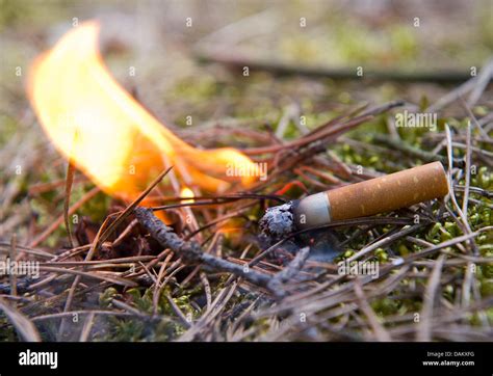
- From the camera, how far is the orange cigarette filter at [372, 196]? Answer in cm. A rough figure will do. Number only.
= 15
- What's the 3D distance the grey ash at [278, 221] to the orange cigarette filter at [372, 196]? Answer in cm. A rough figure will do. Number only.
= 2
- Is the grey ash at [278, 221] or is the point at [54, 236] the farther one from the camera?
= point at [54, 236]
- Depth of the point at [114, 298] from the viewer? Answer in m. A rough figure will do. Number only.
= 0.15
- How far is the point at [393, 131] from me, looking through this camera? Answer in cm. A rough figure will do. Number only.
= 19
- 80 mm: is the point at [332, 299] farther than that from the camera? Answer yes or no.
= yes
